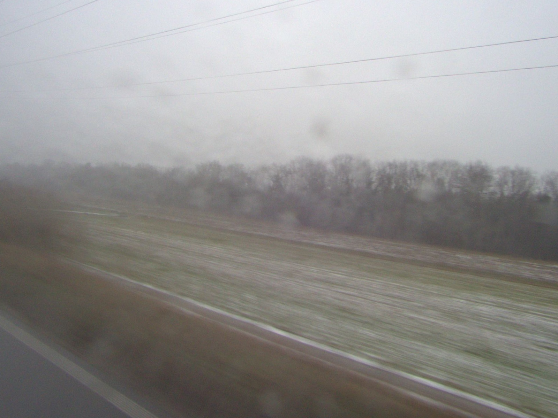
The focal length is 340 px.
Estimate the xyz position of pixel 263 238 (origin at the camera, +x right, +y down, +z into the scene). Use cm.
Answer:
(-259, 483, 5849)

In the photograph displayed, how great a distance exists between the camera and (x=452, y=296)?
2586 centimetres

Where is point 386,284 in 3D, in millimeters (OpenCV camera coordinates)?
(9004, 6090, 28214)

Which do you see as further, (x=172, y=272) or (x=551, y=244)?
(x=551, y=244)

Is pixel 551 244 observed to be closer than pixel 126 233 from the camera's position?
No

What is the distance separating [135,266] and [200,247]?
14.4m

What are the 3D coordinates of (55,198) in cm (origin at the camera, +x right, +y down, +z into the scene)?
(-817, -37, 1310)

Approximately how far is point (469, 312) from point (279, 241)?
3696 centimetres

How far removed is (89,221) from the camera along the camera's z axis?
13116mm

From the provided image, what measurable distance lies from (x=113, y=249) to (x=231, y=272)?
11.3 metres

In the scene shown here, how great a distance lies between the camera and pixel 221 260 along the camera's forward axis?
102ft

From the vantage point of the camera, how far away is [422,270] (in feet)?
131

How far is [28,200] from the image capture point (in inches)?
502

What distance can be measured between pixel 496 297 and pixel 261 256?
22056mm

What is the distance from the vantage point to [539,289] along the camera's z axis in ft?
115

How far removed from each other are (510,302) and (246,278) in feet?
67.5

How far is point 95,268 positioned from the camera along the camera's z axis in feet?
71.9

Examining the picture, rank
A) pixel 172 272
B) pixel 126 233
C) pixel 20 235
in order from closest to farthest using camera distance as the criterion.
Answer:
pixel 20 235
pixel 172 272
pixel 126 233

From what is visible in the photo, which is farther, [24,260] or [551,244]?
[551,244]

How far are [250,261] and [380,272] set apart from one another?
13.3m

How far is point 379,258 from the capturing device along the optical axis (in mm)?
47681

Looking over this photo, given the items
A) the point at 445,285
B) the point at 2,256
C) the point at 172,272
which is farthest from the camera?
the point at 445,285

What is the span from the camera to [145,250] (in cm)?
3115
